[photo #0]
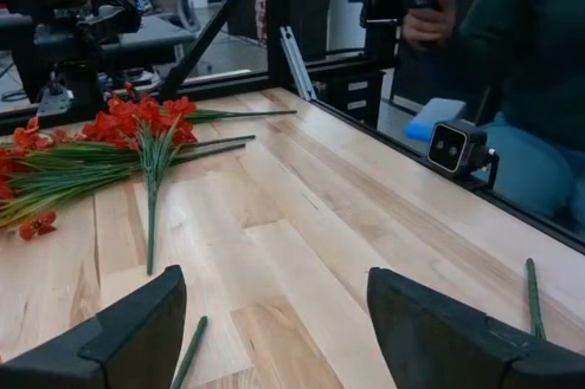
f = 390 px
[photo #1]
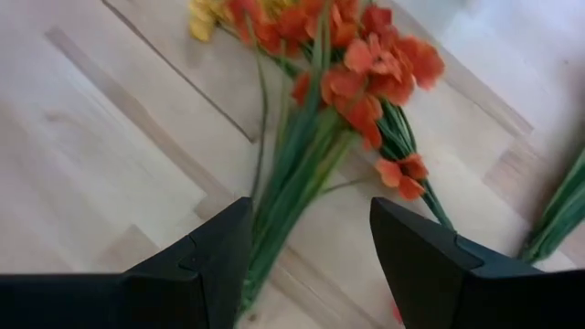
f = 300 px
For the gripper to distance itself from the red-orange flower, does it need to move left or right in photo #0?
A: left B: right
B: right
